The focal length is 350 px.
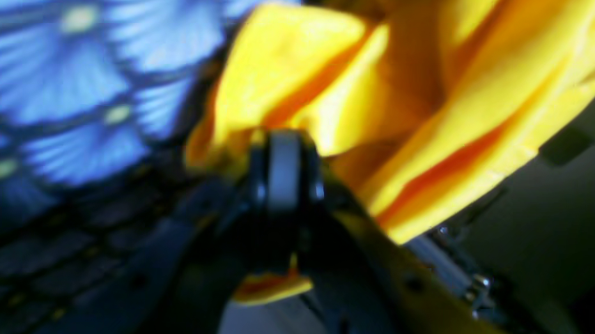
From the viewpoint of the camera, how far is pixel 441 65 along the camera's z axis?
0.351ft

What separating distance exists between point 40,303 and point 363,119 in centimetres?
13.7

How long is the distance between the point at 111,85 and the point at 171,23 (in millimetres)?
21

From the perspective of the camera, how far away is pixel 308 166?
0.099 meters

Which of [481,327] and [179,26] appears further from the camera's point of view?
[179,26]

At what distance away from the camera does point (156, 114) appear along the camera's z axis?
3.96 inches

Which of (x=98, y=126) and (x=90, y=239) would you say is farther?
(x=90, y=239)

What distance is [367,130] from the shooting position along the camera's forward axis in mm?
120

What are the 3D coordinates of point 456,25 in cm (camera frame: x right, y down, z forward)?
(4.6, -4.1, 10.4)

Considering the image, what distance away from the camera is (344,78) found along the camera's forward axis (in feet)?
0.352

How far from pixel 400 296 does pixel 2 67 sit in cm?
8.7

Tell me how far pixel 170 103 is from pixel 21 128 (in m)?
0.038

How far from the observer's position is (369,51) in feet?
0.347

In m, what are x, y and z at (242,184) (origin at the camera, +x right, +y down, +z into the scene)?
(-0.015, 0.005, 0.095)

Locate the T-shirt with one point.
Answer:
(434,68)

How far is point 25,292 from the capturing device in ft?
0.372

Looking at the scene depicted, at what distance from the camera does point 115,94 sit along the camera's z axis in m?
0.086

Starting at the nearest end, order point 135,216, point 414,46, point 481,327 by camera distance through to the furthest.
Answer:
point 481,327
point 414,46
point 135,216
